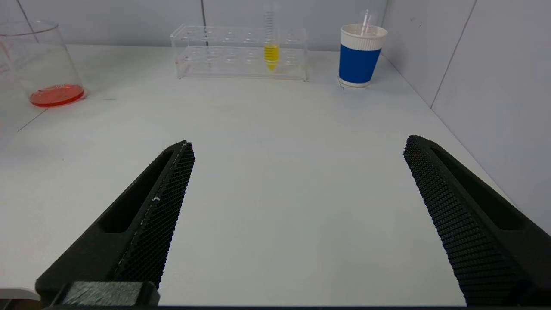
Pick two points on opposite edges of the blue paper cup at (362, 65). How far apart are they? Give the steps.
Actual size ≈ 8.8 cm
Edges: (361, 86), (364, 36)
Apparent size = √((364 - 361)² + (86 - 36)²) = 50 px
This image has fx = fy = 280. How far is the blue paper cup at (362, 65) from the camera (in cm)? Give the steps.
Depth = focal length · actual size / apparent size = 280 · 8.8 / 50 = 49.3 cm
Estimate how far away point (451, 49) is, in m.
0.396
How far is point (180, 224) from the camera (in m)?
0.256
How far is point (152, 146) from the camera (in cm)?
34.9
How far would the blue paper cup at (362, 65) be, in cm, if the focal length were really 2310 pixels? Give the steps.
Depth = focal length · actual size / apparent size = 2310 · 8.8 / 50 = 406.6 cm
